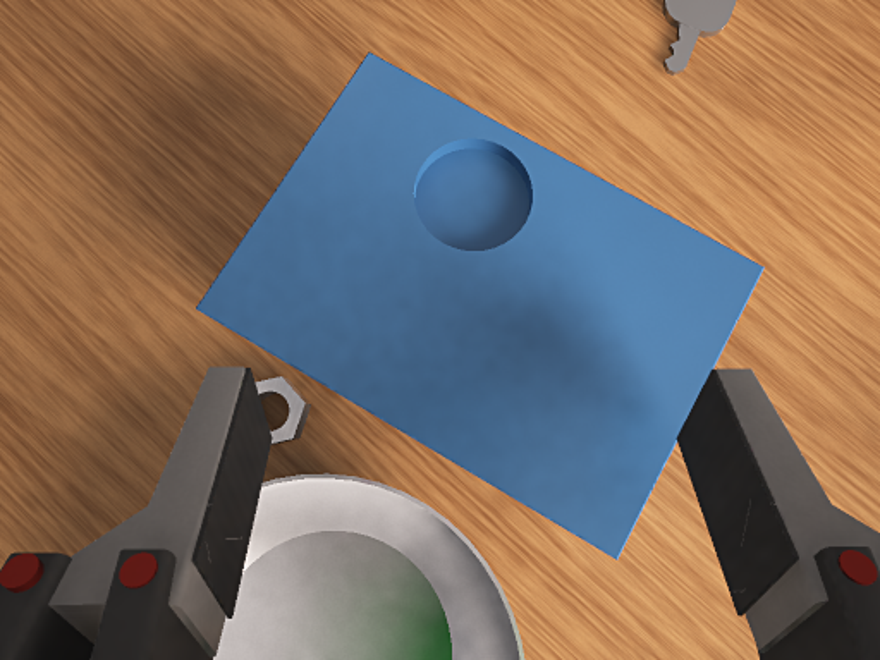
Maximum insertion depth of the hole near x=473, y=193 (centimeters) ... 0.5
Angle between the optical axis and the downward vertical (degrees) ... 10
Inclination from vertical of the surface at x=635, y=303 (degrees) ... 90
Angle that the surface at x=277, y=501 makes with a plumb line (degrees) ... 34
